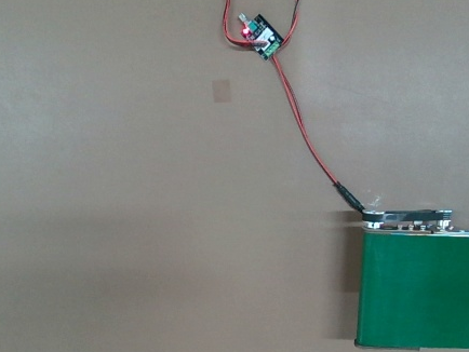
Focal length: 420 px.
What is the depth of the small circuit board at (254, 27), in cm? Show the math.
Real size ≈ 6.6 cm
Opposite edges: (242, 14), (275, 51)
Size in the image = √((275 − 242)² + (51 − 14)²) = 50 px
Depth = focal length × real size ÷ size in the image = 420 × 6.6 ÷ 50 = 55.4 cm
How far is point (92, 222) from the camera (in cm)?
59.6
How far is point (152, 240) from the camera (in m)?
0.597
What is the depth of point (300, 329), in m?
0.611
